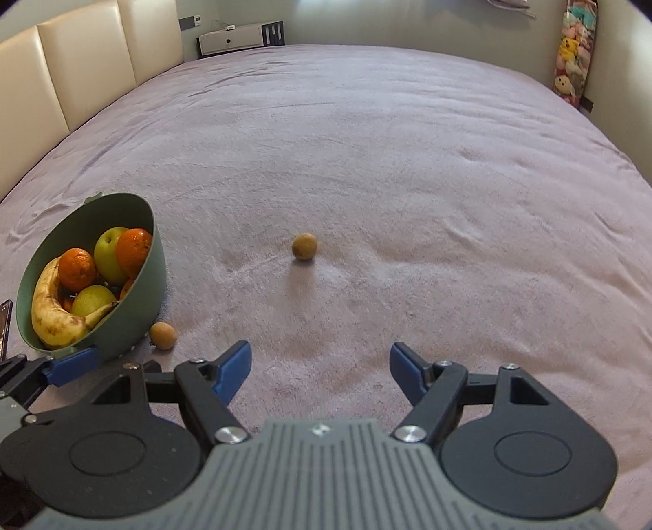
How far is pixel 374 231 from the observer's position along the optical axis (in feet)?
1.08

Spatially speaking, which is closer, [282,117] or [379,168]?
[379,168]

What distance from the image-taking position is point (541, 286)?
26.3cm

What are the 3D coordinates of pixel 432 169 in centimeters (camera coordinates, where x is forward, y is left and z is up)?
(40.3, -15.9, 15.0)

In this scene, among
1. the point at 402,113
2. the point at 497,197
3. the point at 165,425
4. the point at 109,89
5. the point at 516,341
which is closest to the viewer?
the point at 165,425

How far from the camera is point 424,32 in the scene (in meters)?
1.53

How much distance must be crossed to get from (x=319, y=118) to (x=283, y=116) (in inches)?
3.16

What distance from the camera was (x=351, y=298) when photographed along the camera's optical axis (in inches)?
10.94

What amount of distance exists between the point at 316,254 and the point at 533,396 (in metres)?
0.26

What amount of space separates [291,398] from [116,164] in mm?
606

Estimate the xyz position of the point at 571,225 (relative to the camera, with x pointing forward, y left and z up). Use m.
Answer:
(0.321, -0.351, 0.069)

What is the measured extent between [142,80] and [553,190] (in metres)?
1.68

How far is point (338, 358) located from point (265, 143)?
39.8 centimetres

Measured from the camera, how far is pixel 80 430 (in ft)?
0.15

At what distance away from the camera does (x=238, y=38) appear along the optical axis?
1480 mm

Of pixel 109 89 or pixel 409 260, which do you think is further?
pixel 109 89

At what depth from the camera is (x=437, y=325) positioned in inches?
9.85

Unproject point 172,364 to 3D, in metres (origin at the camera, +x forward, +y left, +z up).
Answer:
(0.244, 0.133, -0.080)

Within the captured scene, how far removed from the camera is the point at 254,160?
451mm

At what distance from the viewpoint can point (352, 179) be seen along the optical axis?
395 mm

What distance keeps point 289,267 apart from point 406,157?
10.32 inches

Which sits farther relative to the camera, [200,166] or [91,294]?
[200,166]

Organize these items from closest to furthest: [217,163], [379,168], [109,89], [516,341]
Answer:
[516,341]
[379,168]
[217,163]
[109,89]
